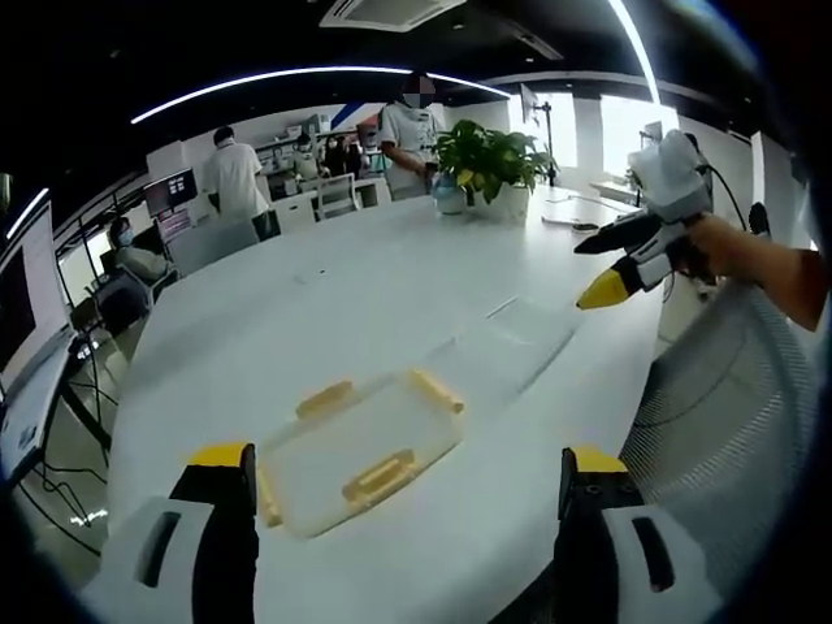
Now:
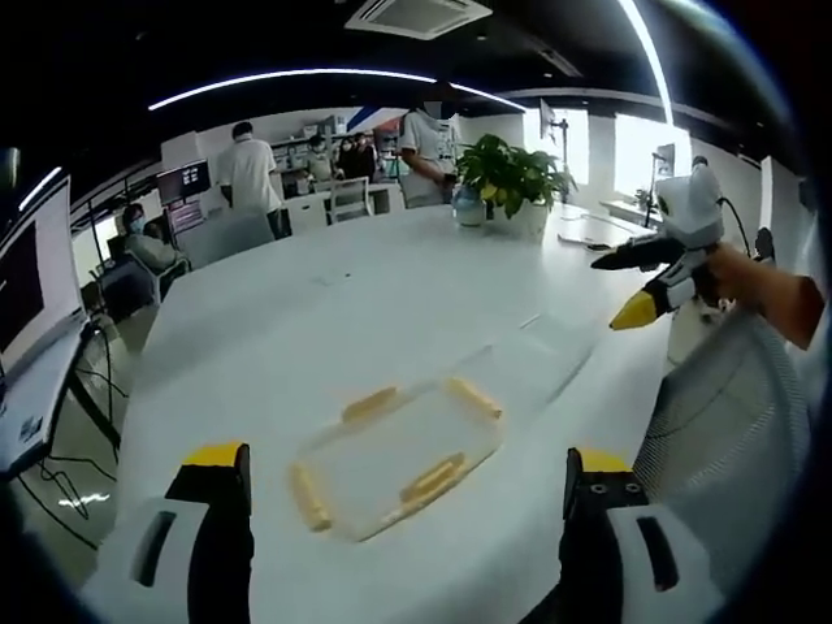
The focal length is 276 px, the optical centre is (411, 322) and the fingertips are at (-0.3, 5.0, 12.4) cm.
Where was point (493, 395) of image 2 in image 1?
[453, 388]
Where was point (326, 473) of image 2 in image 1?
[279, 470]
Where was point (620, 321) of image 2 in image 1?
[588, 301]
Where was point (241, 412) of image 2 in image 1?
[223, 412]
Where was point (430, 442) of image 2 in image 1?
[384, 438]
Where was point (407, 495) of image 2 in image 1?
[350, 493]
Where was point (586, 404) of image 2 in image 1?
[564, 393]
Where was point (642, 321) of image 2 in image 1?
[613, 300]
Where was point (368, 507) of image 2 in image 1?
[317, 504]
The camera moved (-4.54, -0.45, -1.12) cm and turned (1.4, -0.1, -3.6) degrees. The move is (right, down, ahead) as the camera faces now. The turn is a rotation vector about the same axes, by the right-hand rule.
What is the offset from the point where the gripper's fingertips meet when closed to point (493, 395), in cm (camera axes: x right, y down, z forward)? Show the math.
Match in image 1: (453, 388)
Lens distortion: small
Without the rotation = (453, 388) rotated by (-1.4, 0.1, 3.6) degrees = (449, 398)
Shift in x = 449 - 493 = -44 px
Pixels from centre = 449 - 411 = 38 px
Depth = (focal length * move right - pixels from centre * move ahead) / shift = (276 * (-4.54) - 38 * (-1.12)) / (-44) = (-1253.04 - (-42.56)) / (-44) = -1210.48 / (-44) = 27.5 cm
Right of the camera ~ 8.7 cm
Down from the camera ~ 7.8 cm
Offset = (right, down, depth) - fingertips = (8.7, 7.8, 27.5) - (-0.3, 5.0, 12.4) = (9.0, 2.8, 15.1) cm
Between the fingers? no
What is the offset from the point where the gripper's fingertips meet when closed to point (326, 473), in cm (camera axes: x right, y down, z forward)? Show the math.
Match in image 1: (279, 470)
Lens distortion: too large to triangulate
Depth by eye ~ 20.7 cm
Right of the camera ~ -7.4 cm
Down from the camera ~ 13.3 cm
Offset = (right, down, depth) - fingertips = (-7.4, 13.3, 20.7) - (-0.3, 5.0, 12.4) = (-7.1, 8.3, 8.3) cm
Between the fingers? no
